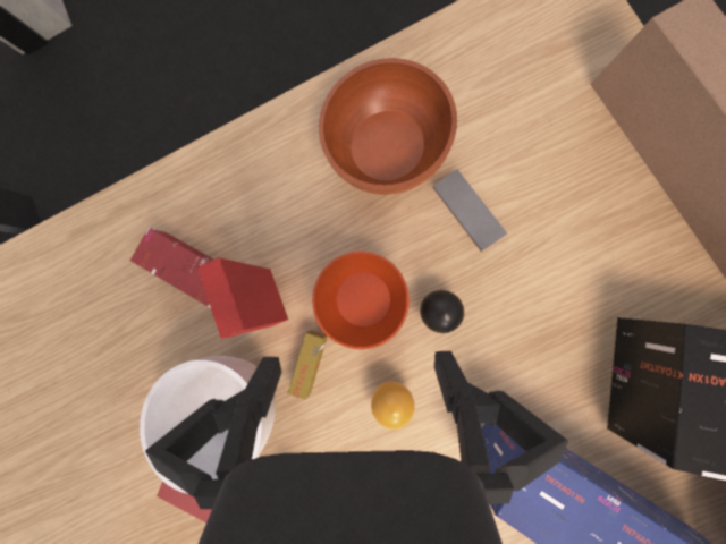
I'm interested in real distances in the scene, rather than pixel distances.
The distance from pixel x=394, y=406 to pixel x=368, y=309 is 88 millimetres.
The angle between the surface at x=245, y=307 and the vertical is 0°.
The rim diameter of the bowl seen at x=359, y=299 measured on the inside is 82 millimetres.
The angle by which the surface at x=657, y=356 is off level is 90°.
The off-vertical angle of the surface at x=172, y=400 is 10°.
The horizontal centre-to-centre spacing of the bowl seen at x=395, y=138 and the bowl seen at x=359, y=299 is 161 millimetres.
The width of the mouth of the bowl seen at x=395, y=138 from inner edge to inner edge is 116 millimetres.
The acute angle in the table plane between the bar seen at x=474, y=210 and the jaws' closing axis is 58°.
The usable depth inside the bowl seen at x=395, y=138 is 39 millimetres.
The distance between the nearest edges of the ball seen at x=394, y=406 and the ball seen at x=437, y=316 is 56 millimetres.
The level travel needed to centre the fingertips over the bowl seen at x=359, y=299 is 36 millimetres.
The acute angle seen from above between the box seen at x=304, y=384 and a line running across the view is 74°.
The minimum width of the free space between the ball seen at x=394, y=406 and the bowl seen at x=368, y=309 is 39 millimetres.
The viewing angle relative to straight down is 8°.
